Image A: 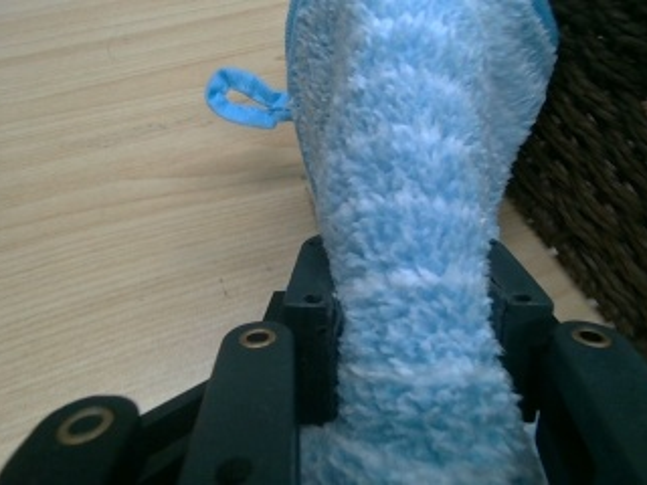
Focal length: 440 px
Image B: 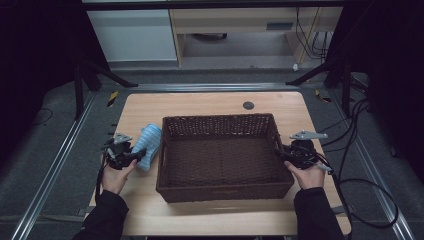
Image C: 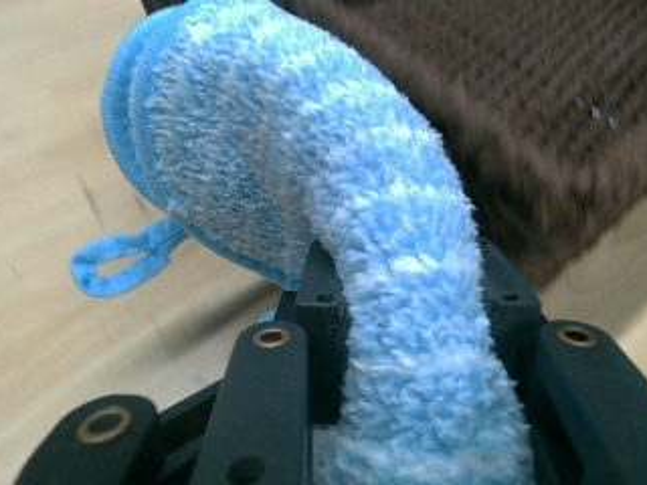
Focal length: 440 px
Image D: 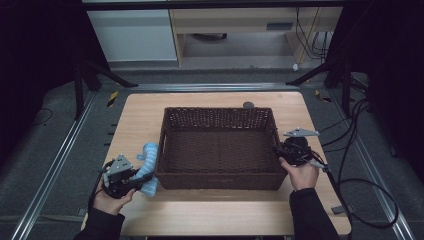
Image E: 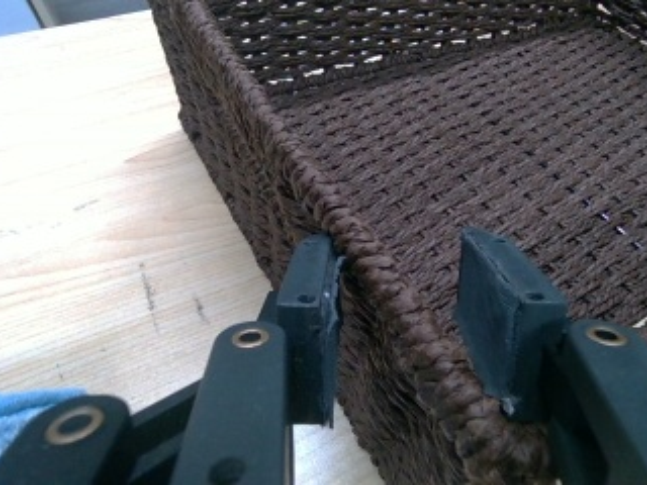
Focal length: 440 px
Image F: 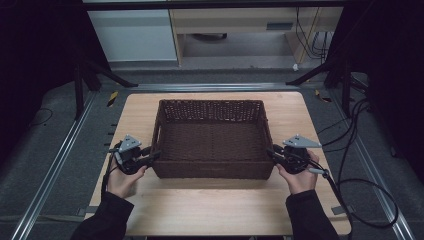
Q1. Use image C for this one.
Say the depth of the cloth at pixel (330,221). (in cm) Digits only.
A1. 8.2

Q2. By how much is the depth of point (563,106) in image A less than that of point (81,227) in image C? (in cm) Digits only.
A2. 9.1

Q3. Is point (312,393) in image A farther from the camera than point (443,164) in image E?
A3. Nope.

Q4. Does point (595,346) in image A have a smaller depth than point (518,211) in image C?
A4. Yep.

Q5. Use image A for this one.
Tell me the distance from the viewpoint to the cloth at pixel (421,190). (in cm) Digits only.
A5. 7.8

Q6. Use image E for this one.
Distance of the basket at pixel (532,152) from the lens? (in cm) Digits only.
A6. 27.0

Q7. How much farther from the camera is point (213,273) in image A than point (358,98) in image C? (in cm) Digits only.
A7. 9.2

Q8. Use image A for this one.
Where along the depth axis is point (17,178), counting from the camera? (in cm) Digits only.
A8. 20.3

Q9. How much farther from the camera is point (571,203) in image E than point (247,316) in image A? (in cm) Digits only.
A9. 7.7

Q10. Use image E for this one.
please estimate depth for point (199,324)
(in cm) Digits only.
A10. 21.3

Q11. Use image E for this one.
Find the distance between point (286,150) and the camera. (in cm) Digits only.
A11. 12.4

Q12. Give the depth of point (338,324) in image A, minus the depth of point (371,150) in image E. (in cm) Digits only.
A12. -19.4

